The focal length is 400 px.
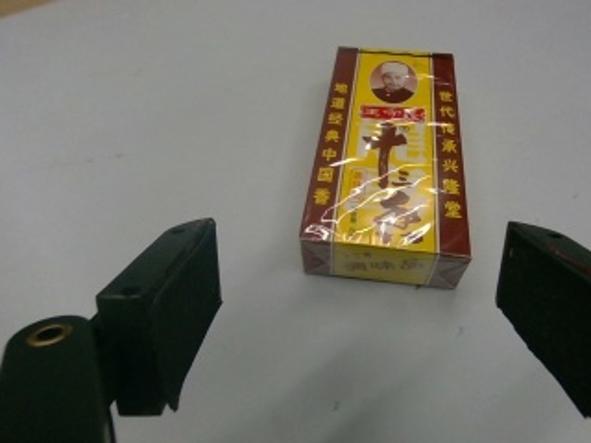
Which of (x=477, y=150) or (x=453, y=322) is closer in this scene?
(x=453, y=322)

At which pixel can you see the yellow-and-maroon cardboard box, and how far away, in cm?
(386, 167), 15.3 cm

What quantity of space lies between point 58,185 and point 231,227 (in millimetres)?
89

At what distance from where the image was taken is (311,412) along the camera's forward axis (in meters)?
0.13

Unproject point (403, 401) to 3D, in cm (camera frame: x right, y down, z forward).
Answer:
(3.5, 5.8, 12.8)

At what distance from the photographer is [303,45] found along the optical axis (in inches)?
9.79

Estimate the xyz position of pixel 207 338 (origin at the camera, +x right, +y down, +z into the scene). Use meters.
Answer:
(-0.031, 0.042, 0.145)

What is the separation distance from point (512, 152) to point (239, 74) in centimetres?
15.4

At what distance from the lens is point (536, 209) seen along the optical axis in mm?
166

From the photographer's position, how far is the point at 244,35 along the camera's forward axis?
258 millimetres

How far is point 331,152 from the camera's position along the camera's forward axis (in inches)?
6.29

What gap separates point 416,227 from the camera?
137mm

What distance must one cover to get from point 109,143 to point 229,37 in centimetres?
10.6

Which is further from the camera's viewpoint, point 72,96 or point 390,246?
point 72,96

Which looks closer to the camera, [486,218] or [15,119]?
[486,218]

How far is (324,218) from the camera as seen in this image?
142 mm

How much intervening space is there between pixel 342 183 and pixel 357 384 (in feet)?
0.23

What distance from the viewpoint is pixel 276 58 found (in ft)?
0.79
